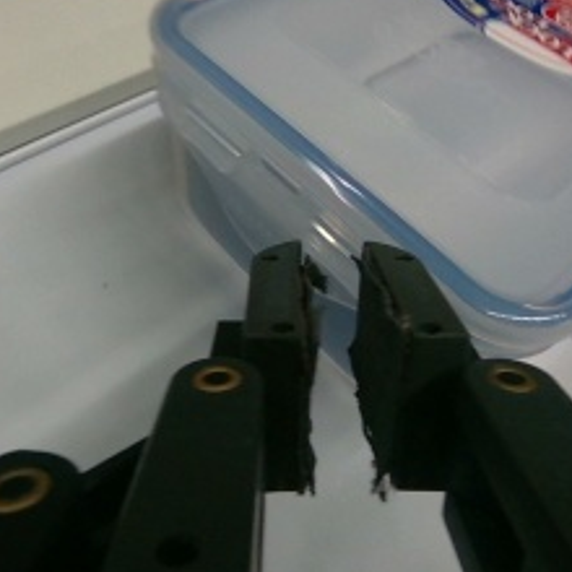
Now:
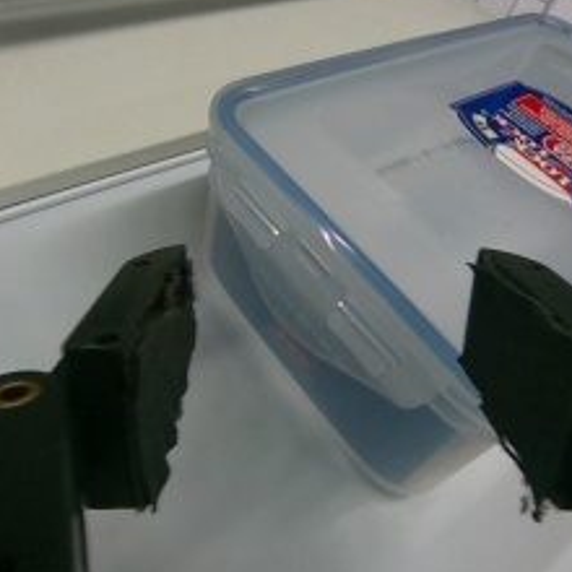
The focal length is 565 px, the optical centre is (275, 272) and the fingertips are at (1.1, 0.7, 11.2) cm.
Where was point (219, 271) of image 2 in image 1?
[198, 212]
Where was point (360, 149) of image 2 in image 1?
[330, 46]
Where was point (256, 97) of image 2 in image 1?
[202, 5]
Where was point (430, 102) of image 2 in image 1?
out of view
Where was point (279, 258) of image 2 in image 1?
[243, 181]
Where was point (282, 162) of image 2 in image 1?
[236, 73]
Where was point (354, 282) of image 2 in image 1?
[329, 198]
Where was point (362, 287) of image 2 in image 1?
[338, 201]
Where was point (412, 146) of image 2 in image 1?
[389, 37]
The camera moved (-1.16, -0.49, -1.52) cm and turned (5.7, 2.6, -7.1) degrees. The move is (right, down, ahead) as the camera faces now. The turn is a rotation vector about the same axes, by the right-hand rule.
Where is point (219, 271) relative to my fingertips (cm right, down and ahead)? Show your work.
Same point in image 1: (198, 212)
Lens distortion: small
With the camera's turn undone = (198, 212) rotated by (-5.7, -2.6, 7.1) degrees = (177, 257)
Shift in x = 177 - 219 = -42 px
Pixels from centre = 177 - 275 = -98 px
Depth = (focal length * move right - pixels from centre * move ahead) / shift = (565 * (-1.16) - (-98) * (-1.52)) / (-42) = (-655.4 - 148.96) / (-42) = -804.36 / (-42) = 19.2 cm
Right of the camera = (x - centre x) * depth / focal length = (219 - 275) * 19.2 / 565 = -1.9 cm
Down from the camera = (y - centre y) * depth / focal length = (271 - 272) * 19.2 / 565 = 0.0 cm
Offset = (right, down, depth) - fingertips = (-1.9, 0.0, 19.2) - (1.1, 0.7, 11.2) = (-3.0, -0.7, 8.0) cm
If I closed now, would that point be between the fingertips? no
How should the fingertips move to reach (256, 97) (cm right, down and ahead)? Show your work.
Same point in image 1: (202, 5)
Lens distortion: small
With the camera's turn undone = (202, 5) rotated by (-5.7, -2.6, 7.1) degrees = (208, 61)
Shift in x = 208 - 256 = -48 px
Pixels from centre = 208 - 275 = -67 px
Depth = (focal length * move right - pixels from centre * move ahead) / shift = (565 * (-1.16) - (-67) * (-1.52)) / (-48) = (-655.4 - 101.84) / (-48) = -757.24 / (-48) = 15.8 cm
Right of the camera = (x - centre x) * depth / focal length = (256 - 275) * 15.8 / 565 = -0.5 cm
Down from the camera = (y - centre y) * depth / focal length = (97 - 272) * 15.8 / 565 = -4.9 cm
Offset = (right, down, depth) - fingertips = (-0.5, -4.9, 15.8) - (1.1, 0.7, 11.2) = (-1.6, -5.6, 4.6) cm
If I closed now, would that point be between the fingertips? no
